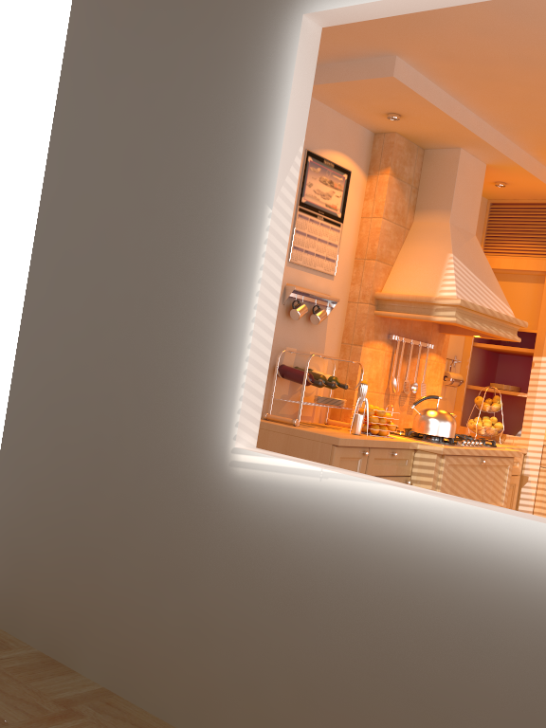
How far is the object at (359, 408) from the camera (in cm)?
434.8
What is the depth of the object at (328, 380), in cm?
457.1
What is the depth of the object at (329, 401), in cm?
461.4
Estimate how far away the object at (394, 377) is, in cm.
503.7
